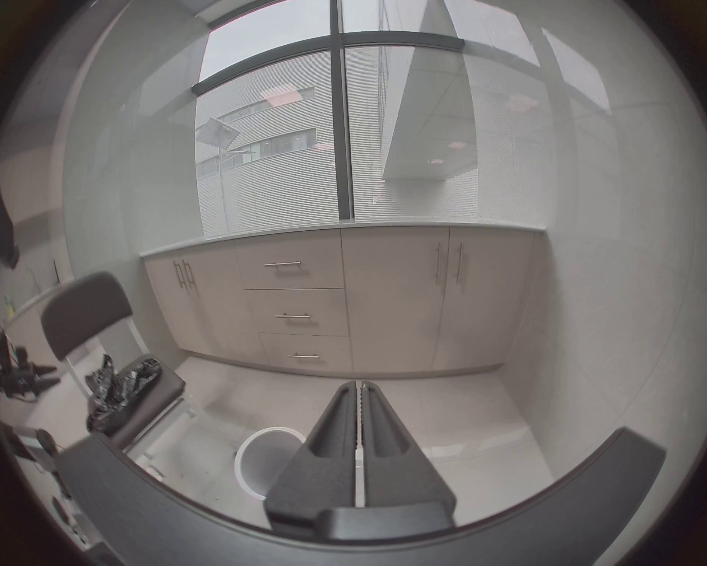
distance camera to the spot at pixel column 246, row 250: 69.7 centimetres
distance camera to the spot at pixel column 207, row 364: 104.1 centimetres
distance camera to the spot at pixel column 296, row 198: 110.1 centimetres
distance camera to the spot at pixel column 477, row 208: 100.5 centimetres
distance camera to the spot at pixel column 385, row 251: 64.5 centimetres
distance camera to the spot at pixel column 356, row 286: 70.5 centimetres
